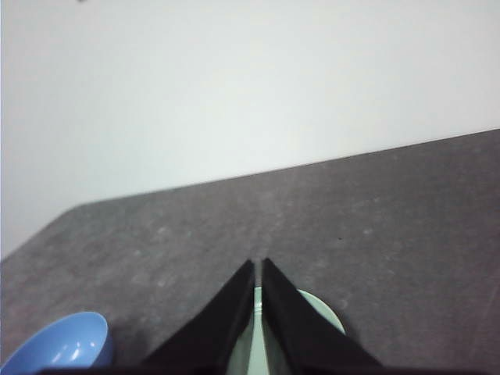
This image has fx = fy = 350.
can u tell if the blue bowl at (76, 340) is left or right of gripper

left

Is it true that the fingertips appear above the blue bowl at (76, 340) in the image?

yes

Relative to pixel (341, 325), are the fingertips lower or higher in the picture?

higher

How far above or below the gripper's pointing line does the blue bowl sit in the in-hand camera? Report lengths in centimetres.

28.4 cm down

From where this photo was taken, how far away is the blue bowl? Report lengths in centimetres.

46.4 cm

